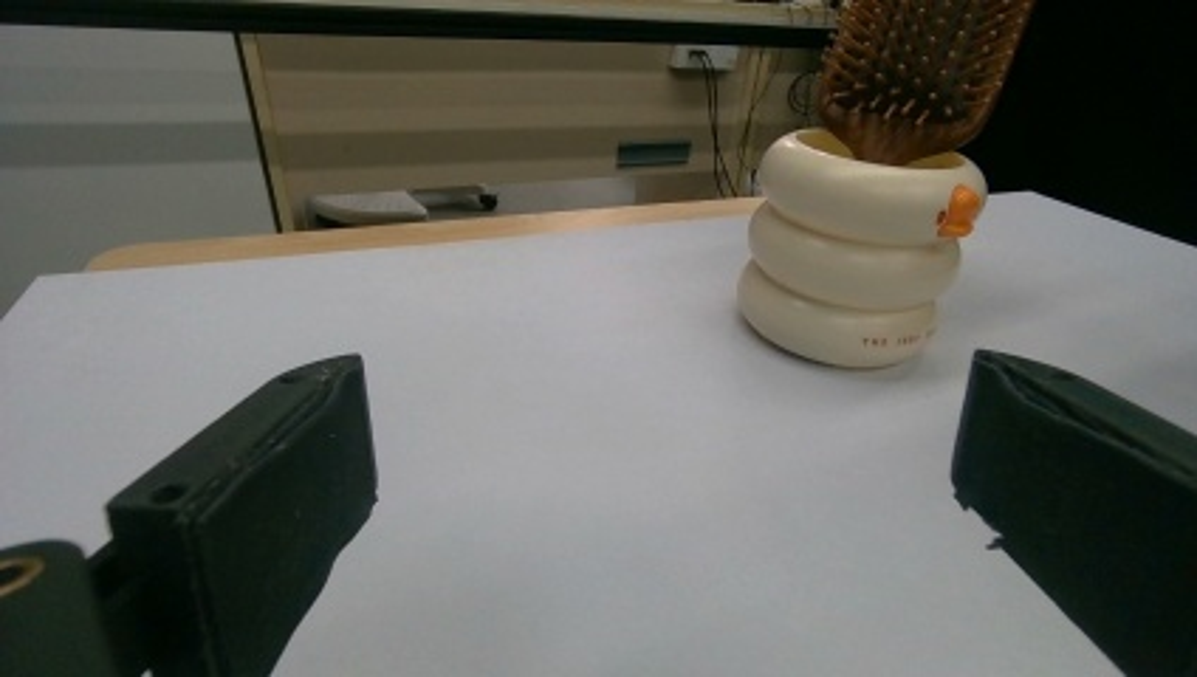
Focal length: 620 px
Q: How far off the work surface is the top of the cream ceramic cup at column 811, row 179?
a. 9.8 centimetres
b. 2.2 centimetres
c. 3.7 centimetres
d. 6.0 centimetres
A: a
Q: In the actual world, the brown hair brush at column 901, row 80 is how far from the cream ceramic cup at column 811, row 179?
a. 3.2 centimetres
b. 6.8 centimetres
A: b
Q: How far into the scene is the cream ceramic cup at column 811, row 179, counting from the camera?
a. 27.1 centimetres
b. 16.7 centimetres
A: a
